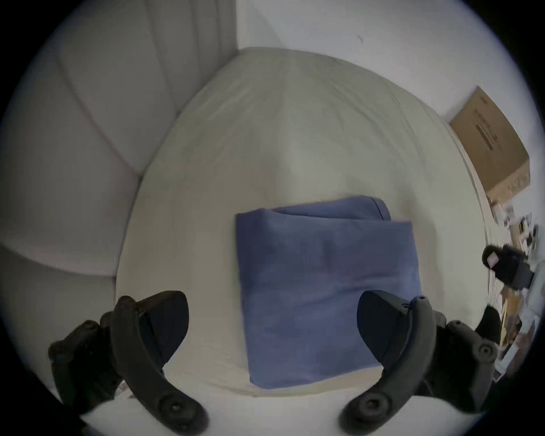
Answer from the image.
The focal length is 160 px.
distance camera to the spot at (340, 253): 17.0 cm
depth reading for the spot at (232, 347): 14.0 cm
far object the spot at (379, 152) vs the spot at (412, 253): The spot at (379, 152)
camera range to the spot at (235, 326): 14.9 cm
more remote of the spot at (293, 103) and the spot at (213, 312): The spot at (293, 103)
